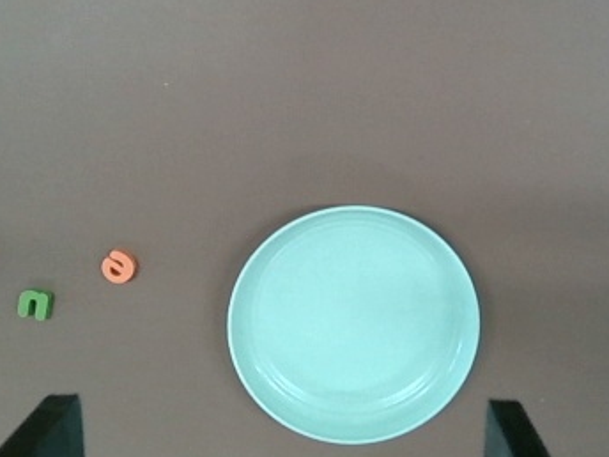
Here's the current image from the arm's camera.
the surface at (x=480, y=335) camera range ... 57.0 cm
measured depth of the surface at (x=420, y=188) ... 54.2 cm
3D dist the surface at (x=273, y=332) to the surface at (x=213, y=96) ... 19.6 cm
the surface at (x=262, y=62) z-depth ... 52.3 cm
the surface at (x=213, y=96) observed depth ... 53.1 cm
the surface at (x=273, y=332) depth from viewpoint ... 57.1 cm
